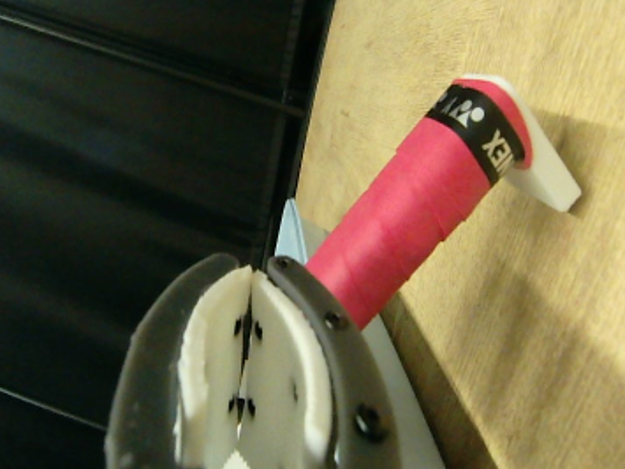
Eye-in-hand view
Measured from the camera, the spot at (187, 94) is 65.9 cm away.
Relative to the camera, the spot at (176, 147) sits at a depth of 66.3 cm.
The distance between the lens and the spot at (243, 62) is 67.0 cm.
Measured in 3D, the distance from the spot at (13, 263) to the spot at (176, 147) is 27.9 cm.
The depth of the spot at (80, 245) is 66.4 cm.
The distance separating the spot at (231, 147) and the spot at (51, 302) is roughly 32.9 cm.
